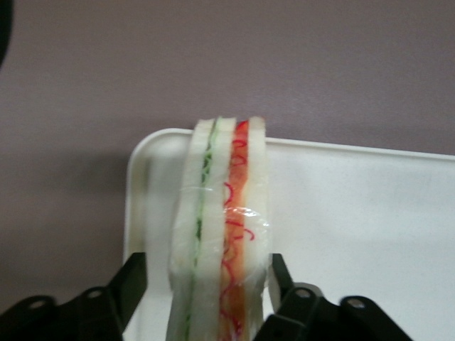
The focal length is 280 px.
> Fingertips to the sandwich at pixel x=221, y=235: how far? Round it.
Roughly 3 centimeters.
